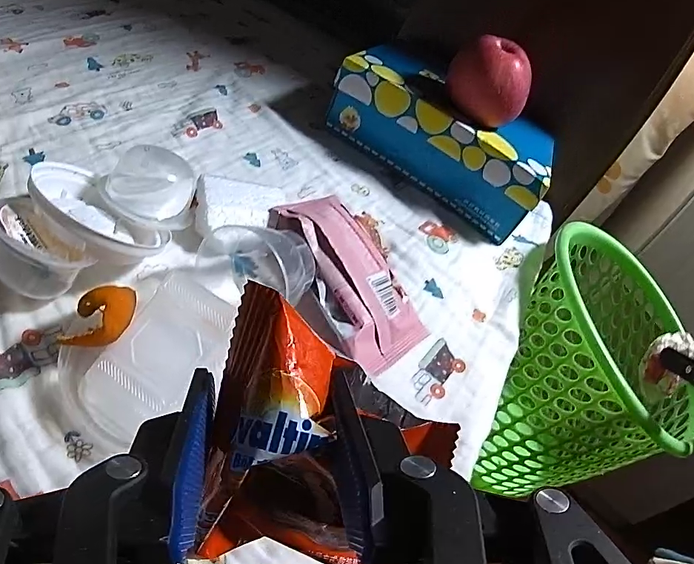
### Quick one: depth of point column 543, row 520?
~65 mm.

### Which one is less deep in the scene, point column 35, row 217 or the pink pack? It may not be in the frame, in which case answer "skip".
Point column 35, row 217.

### At which pixel can you see the orange peel, and how far away, in millimeters? It may not be in the frame, in which case answer "skip".
column 107, row 314, 185 mm

### Checking: how far is the blue tissue box at column 437, row 143 from point column 247, row 35? It may not be in the frame, in which case answer "skip".
~329 mm.

